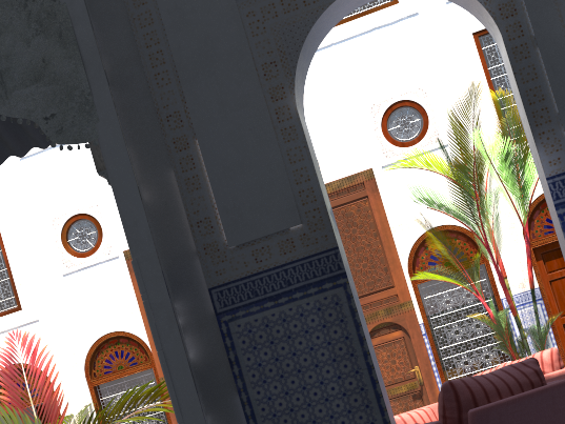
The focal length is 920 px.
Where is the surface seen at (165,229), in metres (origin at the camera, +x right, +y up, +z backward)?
(-0.39, -0.06, -3.16)

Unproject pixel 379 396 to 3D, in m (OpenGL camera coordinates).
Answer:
(0.31, -0.59, -2.90)

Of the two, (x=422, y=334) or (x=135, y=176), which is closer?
(x=135, y=176)

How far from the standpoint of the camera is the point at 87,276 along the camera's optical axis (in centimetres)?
814

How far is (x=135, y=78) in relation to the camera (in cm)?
327

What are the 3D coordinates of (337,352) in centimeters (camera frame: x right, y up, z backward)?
(18, -45, -295)

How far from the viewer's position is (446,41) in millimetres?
7826

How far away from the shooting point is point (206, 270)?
3.09 metres

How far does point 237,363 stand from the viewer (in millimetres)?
3017

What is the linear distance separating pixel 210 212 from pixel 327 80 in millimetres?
5015

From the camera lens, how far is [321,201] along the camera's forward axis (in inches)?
120

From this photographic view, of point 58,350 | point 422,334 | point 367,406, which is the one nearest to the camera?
point 367,406

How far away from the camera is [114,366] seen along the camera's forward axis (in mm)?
7982

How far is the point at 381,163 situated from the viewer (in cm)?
776

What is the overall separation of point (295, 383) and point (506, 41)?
4.16 feet

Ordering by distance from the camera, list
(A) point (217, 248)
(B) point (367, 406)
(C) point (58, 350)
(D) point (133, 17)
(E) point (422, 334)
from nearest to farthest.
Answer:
1. (B) point (367, 406)
2. (A) point (217, 248)
3. (D) point (133, 17)
4. (E) point (422, 334)
5. (C) point (58, 350)

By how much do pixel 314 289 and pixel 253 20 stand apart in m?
0.91

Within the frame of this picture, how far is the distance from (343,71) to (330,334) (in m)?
5.24

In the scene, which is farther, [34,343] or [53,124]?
[34,343]

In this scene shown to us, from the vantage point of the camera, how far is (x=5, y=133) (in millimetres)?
3998

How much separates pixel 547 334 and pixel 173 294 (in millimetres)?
4277

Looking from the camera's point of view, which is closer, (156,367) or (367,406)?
(367,406)

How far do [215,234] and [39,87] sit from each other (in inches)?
27.7
